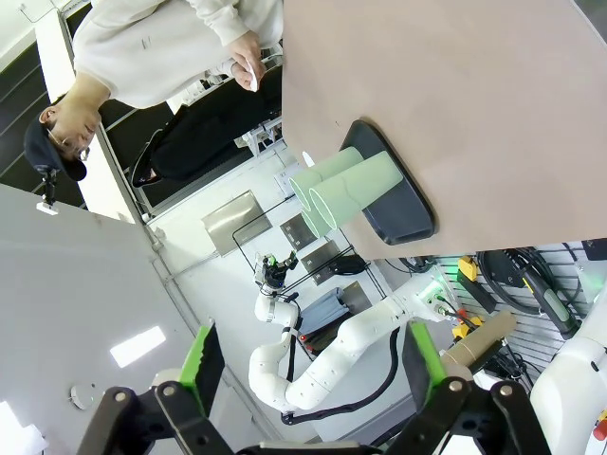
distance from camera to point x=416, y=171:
0.6 m.
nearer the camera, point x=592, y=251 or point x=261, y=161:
Point x=592, y=251.
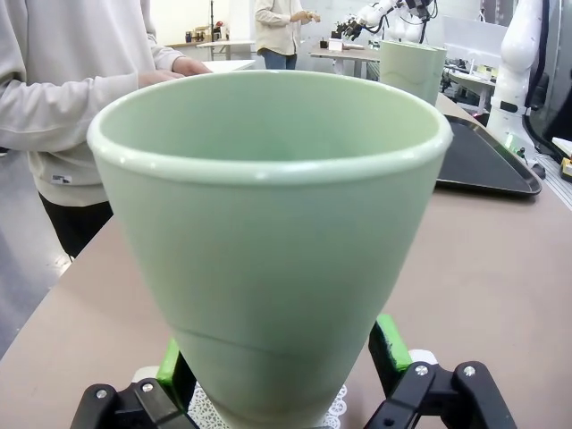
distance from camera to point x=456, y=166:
0.4 m.
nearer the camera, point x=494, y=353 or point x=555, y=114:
Point x=494, y=353.
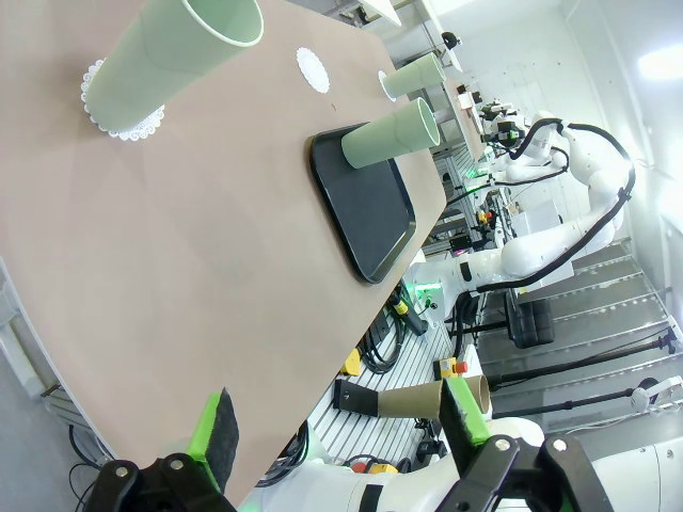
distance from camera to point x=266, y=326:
0.4 m.
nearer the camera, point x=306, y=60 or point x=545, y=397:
Point x=306, y=60.
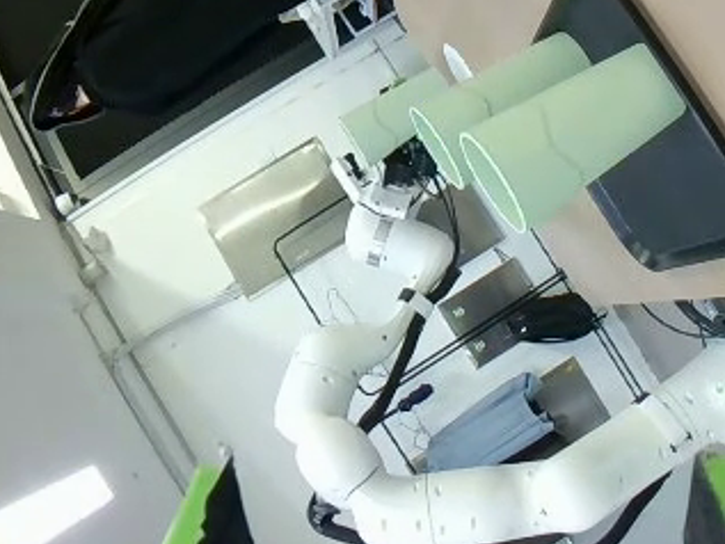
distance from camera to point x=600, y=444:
1.1 m.
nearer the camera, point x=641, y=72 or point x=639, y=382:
Point x=641, y=72.
